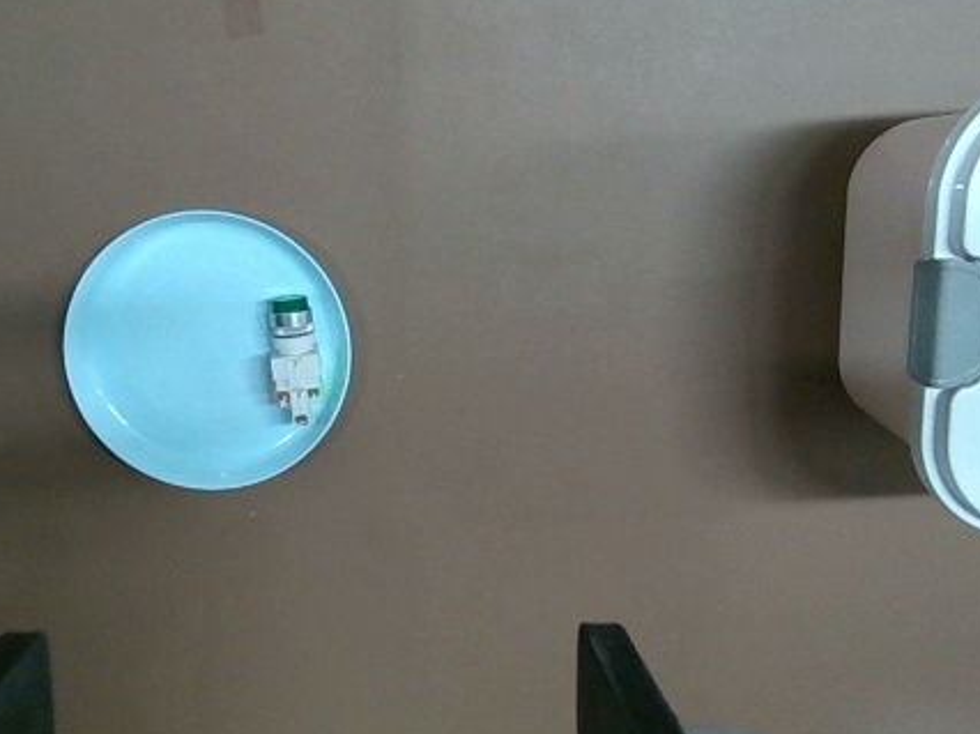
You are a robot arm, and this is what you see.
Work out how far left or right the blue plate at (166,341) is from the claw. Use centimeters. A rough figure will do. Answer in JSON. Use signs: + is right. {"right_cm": -13}
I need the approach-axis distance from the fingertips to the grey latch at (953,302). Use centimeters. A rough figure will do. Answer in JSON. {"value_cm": 27}
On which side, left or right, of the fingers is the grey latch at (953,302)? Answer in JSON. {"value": "right"}
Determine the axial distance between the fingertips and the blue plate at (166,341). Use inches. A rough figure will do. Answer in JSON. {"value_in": 17}
